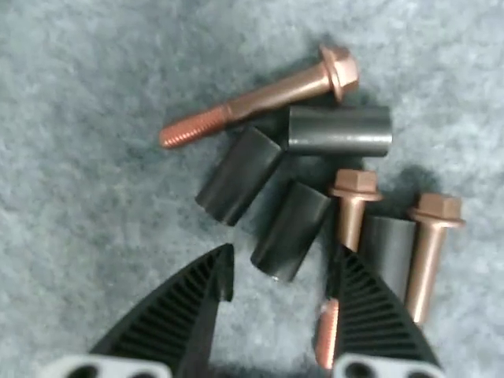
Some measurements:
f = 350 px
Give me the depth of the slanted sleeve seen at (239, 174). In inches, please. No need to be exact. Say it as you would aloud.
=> five inches
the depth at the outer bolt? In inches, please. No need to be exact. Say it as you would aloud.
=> five inches
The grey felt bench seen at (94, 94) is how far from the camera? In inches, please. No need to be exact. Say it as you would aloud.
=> five inches
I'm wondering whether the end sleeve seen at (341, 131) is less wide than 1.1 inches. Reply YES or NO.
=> YES
